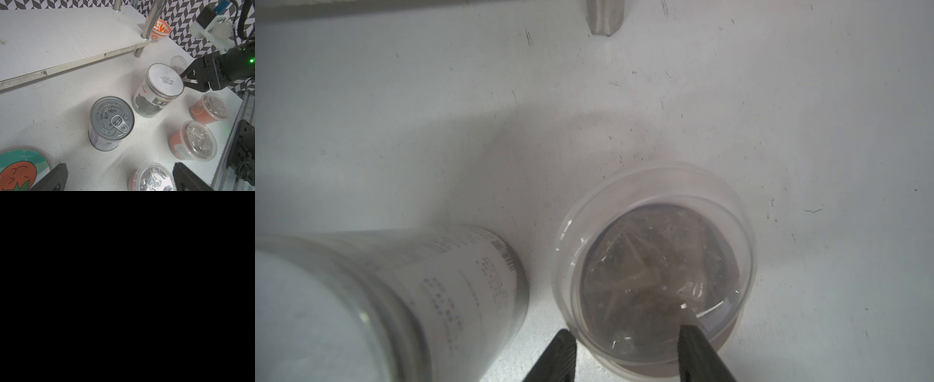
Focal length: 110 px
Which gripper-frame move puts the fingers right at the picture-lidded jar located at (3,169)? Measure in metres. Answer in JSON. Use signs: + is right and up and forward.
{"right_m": -0.115, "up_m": -0.022, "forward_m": 0.011}
